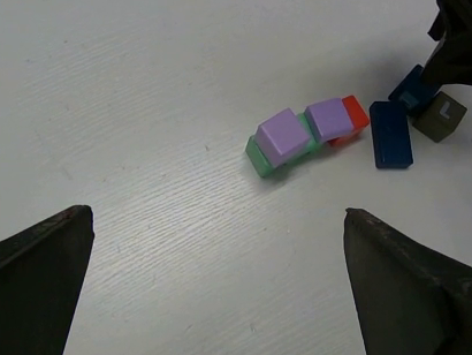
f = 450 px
Query: One person says the green brick at column 261, row 165 is left of the blue block at column 390, row 127 in the camera view; another says right. Which word did the correct person use: left or right?
Result: left
Query: To move the lilac cube at column 282, row 138 onto the spot of the blue block at column 390, row 127 by the shortest path, which way does it go in the image, left or right?
Result: right
Query: If a laser dot intended for the green brick at column 261, row 165 fell on the grey cube at column 439, row 121, would the dot be off to the left or right of where it should be?
Result: right
Query: From the camera's view, can you rule out the lilac cube at column 282, row 138 being to the right of the grey cube at column 439, row 121?
Result: yes
